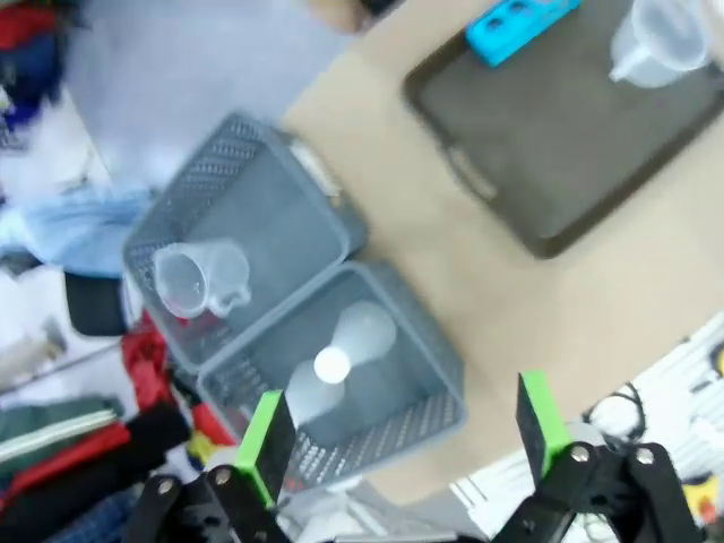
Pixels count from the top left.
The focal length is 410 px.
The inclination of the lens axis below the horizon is 69 degrees.
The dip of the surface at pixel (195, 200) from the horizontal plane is 87 degrees.
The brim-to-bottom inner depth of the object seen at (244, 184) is 119 mm.
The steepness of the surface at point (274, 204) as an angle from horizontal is 1 degree.
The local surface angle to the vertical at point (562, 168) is 90 degrees.
